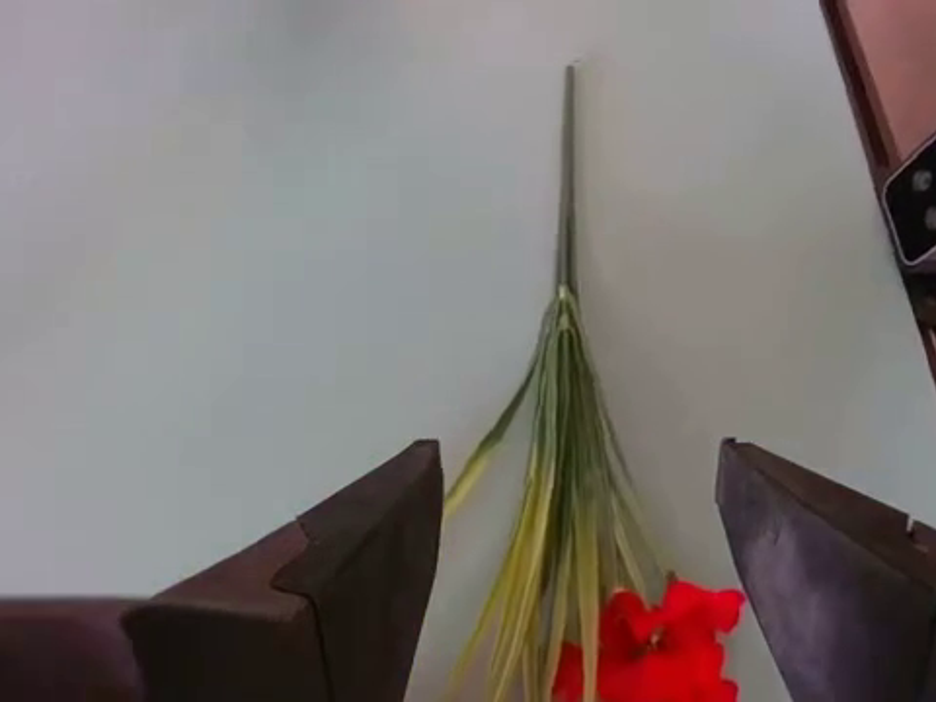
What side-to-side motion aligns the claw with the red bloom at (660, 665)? 28 mm right.
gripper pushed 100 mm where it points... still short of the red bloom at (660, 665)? Nope.
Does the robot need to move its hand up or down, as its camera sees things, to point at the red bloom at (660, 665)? Down.
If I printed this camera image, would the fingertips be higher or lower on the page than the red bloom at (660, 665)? Higher.
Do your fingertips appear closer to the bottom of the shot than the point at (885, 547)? Nope.
